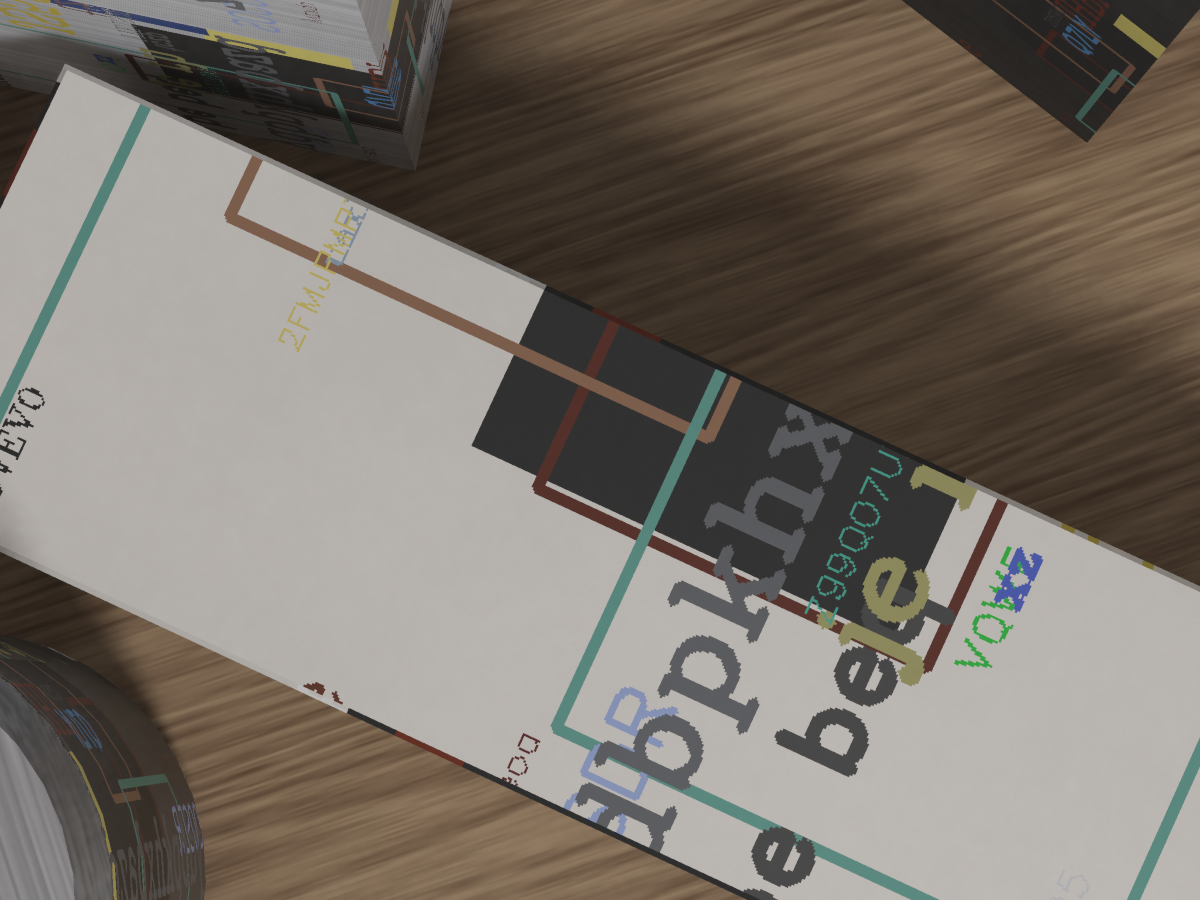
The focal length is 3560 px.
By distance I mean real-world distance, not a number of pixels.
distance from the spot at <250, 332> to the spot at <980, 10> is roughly 12.2 cm
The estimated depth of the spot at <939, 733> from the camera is 47.7 cm.
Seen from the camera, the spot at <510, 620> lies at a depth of 47.8 cm.
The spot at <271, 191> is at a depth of 48.3 cm.
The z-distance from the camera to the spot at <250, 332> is 48.1 cm.
